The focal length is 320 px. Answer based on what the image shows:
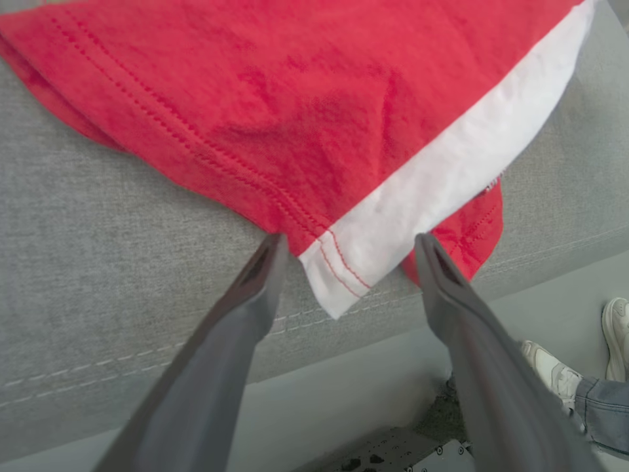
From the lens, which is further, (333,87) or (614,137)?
(614,137)

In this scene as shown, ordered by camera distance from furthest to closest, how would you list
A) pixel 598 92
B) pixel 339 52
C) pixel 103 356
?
1. pixel 598 92
2. pixel 103 356
3. pixel 339 52

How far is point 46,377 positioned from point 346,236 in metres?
0.108

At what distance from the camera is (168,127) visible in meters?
0.093

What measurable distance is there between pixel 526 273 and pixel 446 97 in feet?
0.605

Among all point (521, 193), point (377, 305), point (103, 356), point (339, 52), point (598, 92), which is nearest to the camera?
point (339, 52)

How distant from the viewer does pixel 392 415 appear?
0.483 meters

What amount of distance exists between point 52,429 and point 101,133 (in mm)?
103

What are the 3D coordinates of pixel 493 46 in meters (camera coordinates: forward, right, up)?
(0.101, 0.062, 0.065)

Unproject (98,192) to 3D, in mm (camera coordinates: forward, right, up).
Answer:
(105, -68, 14)

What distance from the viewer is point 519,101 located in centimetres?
9.9

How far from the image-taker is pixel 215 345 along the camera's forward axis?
0.225ft

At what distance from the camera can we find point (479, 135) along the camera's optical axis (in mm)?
98

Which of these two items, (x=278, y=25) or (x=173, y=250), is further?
(x=173, y=250)

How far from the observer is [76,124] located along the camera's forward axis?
96mm

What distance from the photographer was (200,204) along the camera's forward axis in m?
0.118

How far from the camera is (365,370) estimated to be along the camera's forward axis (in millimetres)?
485

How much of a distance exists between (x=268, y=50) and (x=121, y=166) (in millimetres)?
61

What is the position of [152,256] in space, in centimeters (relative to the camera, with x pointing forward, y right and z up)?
(11.3, -5.5, -0.7)

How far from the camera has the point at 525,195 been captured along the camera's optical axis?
0.668 feet

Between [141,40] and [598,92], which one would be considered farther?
[598,92]

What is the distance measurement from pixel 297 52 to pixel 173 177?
0.175 feet

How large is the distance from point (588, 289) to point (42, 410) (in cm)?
102.6
